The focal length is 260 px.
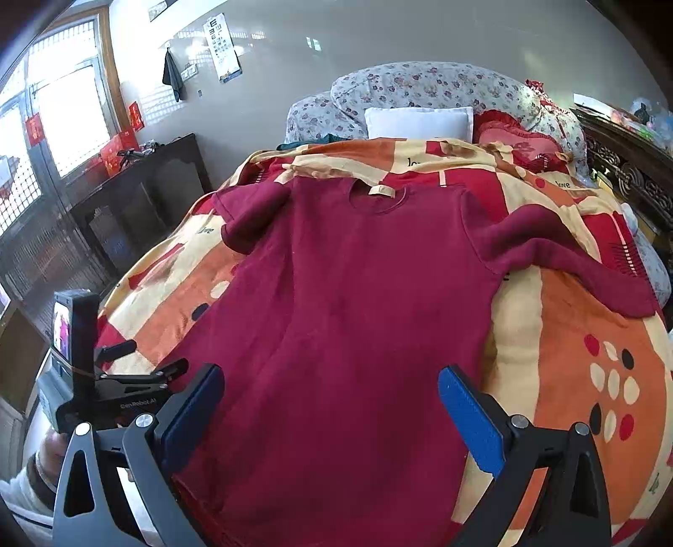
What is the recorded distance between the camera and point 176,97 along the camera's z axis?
1226 mm

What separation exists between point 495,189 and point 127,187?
177.8 centimetres

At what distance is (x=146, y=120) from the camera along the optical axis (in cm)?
143.5

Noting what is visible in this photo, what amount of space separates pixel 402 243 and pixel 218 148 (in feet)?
5.79

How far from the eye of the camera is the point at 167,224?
7.143 feet

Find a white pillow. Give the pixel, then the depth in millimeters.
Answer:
(416, 122), 729 millimeters

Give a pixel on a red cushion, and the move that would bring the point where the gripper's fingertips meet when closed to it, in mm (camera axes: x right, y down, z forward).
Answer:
(517, 139), offset (654, -570, 490)

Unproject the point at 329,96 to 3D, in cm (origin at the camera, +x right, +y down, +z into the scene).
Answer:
(-0.9, -83.9, 89.4)

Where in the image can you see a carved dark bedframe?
[622,168]

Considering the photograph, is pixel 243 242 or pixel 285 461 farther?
pixel 243 242

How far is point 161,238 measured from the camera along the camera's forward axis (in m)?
2.09

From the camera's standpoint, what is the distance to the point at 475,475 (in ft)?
0.48

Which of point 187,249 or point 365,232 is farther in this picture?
point 187,249

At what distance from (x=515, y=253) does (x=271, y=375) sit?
0.31m

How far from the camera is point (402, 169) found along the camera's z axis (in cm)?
55.3

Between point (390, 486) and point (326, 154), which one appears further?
point (326, 154)

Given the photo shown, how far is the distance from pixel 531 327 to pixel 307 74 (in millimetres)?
1470

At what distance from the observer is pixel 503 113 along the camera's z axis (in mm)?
636

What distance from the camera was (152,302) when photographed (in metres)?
0.37

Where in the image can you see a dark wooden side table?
[139,194]

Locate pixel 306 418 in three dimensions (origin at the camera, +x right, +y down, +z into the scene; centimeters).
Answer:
(-2.2, 11.4, 21.1)
